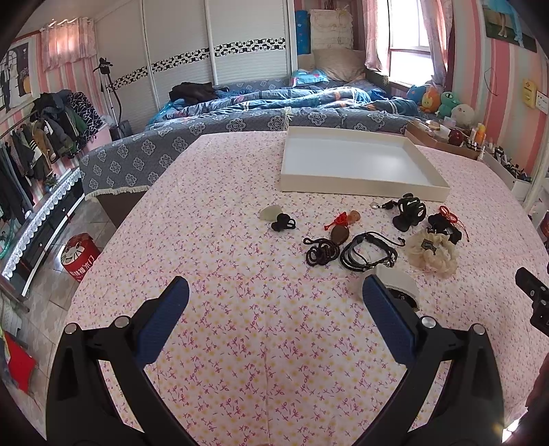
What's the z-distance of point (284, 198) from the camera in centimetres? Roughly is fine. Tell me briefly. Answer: Around 34 cm.
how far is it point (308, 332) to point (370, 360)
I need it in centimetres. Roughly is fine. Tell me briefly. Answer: My estimate is 7 cm.
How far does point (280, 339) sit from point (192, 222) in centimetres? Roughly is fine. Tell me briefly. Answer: Close to 22 cm.
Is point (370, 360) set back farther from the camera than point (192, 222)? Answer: Nope.
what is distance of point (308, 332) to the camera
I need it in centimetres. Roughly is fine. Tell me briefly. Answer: 19 cm from the camera.
